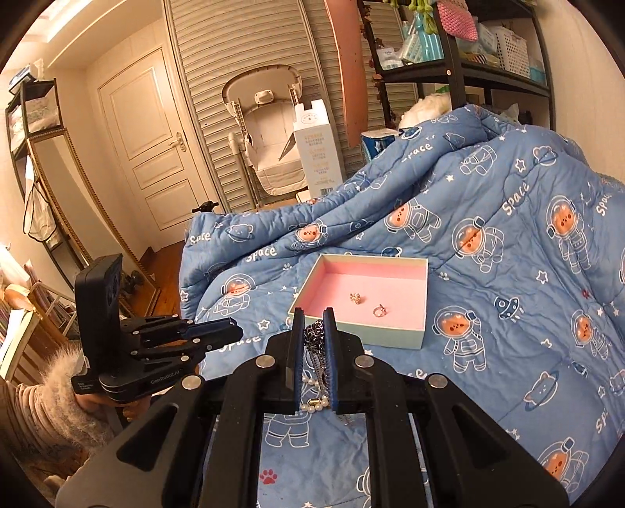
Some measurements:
Q1. For this image, determine the depth of pixel (x=456, y=308). (in cm) No need to be exact. Digits only.
A1. 33

Q2. Give the depth of the box at (x=383, y=332) relative to the camera. (in cm) No need to be exact. Digits only.
A2. 30

Q3. Which is closer to the camera if you compare pixel (x=179, y=129) and pixel (x=286, y=397)?
A3. pixel (x=286, y=397)

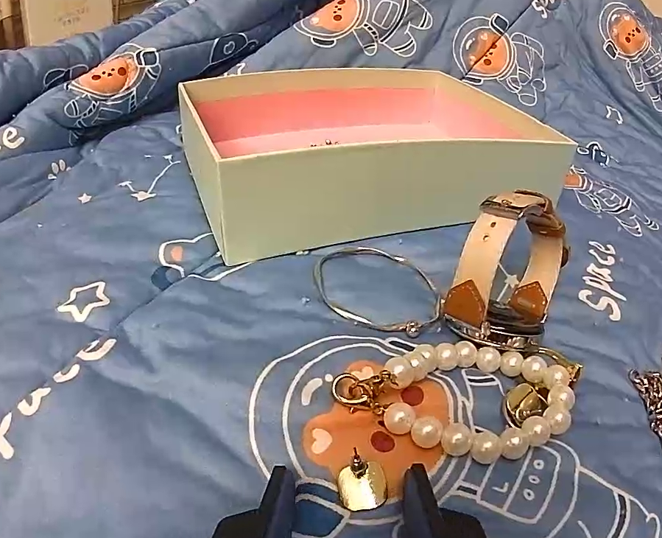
Q4. For this image, determine the depth of pixel (x=642, y=168). (in cm) No need to be exact. Digits only.
A4. 37

Q5. Give the depth of the mint box at (x=390, y=197) relative to the camera. (in cm) No need to be exact. Digits only.
A5. 20

